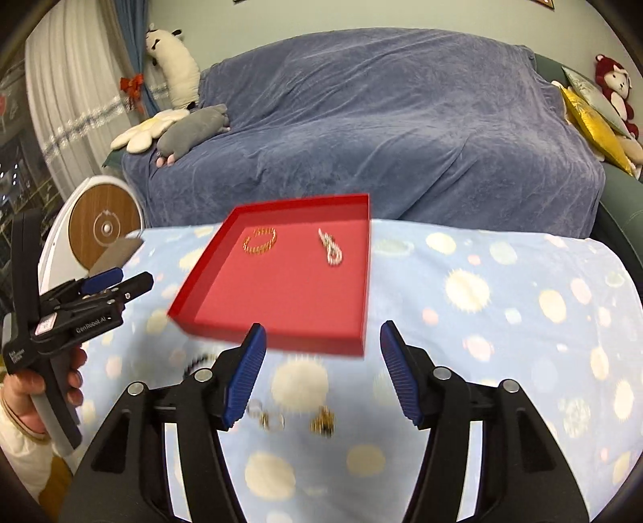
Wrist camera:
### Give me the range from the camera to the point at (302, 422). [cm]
20.0 cm

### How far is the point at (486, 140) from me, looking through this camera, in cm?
61.3 cm

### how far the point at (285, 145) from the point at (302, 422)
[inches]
32.9 in

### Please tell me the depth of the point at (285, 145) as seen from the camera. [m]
0.804 m

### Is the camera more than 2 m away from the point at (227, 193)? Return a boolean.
false

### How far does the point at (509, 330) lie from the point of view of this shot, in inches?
8.5 in

